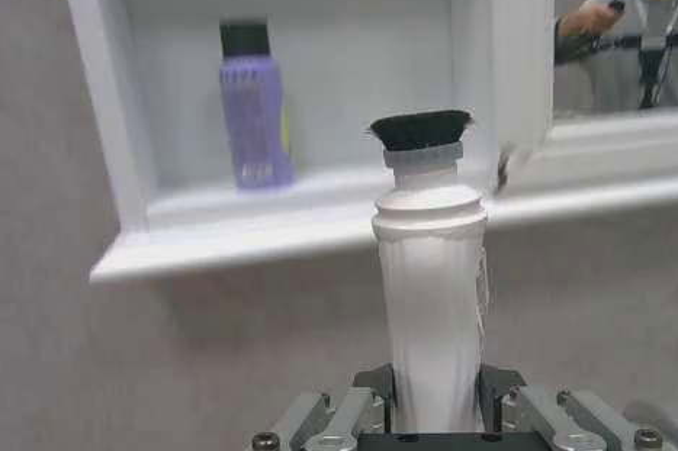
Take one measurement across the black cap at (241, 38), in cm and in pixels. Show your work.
Real size ≈ 3.0 cm
Opposite edges: (221, 39), (268, 37)
Size in the image = √((268 − 221)² + (39 − 37)²) = 47 px
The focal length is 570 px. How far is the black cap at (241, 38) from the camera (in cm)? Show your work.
Depth = focal length × real size / size in the image = 570 × 3.0 / 47 = 36.4 cm
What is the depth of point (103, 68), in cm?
33.7
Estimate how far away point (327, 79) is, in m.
0.46
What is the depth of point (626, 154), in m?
0.44
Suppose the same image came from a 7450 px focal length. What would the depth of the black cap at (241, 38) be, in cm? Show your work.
Depth = focal length × real size / size in the image = 7450 × 3.0 / 47 = 475.5 cm
